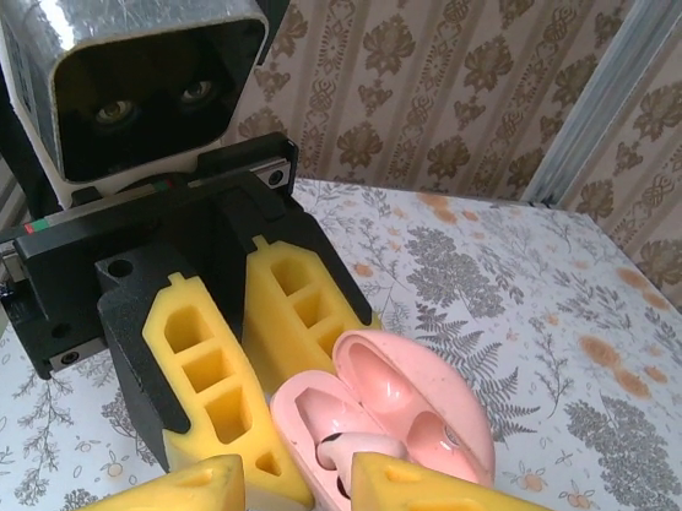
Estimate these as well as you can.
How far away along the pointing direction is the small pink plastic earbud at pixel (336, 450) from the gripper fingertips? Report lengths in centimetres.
1.1 centimetres.
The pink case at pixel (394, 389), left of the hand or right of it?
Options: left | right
right
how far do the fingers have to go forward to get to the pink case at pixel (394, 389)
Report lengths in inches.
0.9 inches.
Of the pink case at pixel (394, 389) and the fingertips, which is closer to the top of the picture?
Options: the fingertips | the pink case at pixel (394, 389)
the pink case at pixel (394, 389)
